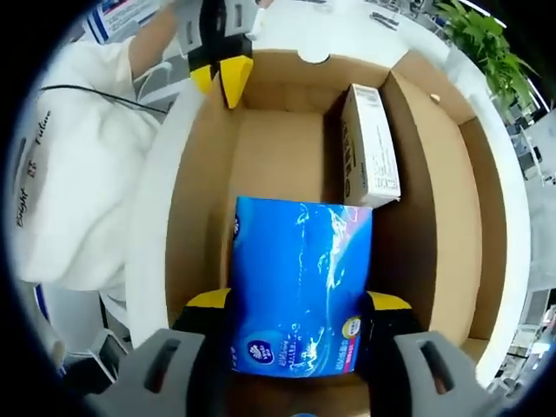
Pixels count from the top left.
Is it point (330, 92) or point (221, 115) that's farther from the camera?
point (330, 92)

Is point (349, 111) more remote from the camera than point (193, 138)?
yep

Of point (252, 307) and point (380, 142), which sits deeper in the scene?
point (380, 142)

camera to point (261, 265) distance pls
11.2 centimeters

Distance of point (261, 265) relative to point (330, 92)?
17.6 centimeters

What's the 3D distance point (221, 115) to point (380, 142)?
13.1 centimeters

